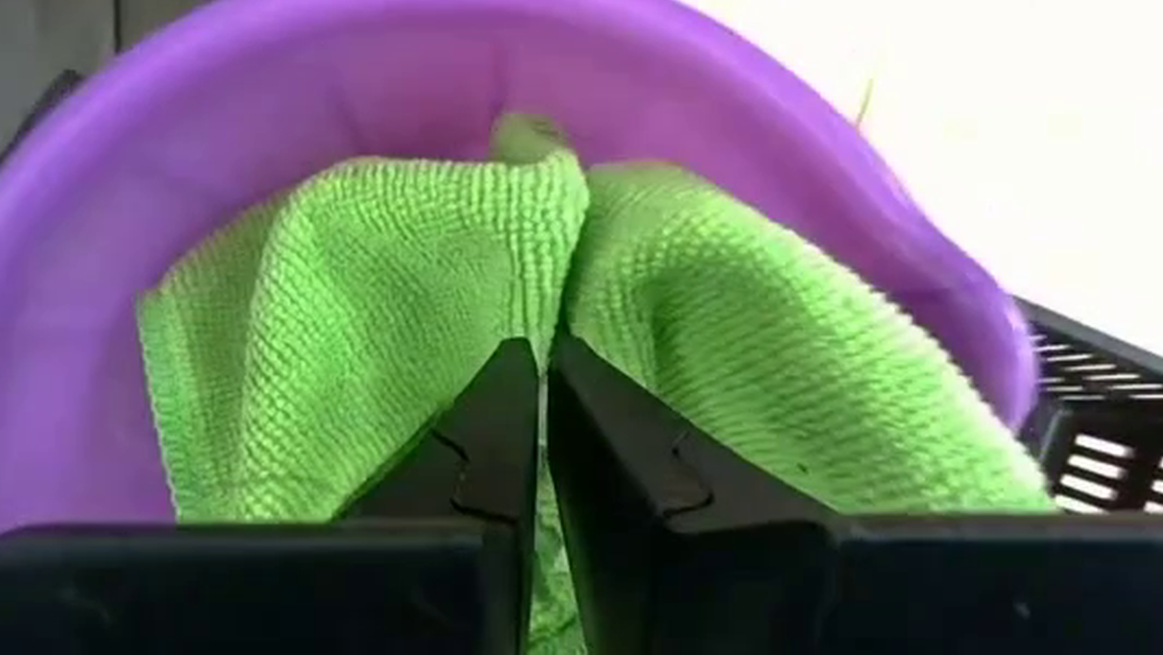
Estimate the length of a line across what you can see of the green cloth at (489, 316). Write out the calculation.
Real span ≈ 12.4 cm
Edges: (140, 322), (897, 311)
Span in pixels = √((897 - 140)² + (322 - 311)²) = 757 px
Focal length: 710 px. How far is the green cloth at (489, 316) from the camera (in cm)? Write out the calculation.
Distance = focal length · real span / span in pixels = 710 · 12.4 / 757 = 11.6 cm
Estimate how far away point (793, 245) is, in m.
0.099
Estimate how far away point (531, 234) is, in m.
0.110
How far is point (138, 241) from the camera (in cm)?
12.7
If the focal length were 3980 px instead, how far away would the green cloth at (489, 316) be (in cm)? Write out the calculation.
Distance = focal length · real span / span in pixels = 3980 · 12.4 / 757 = 65.2 cm
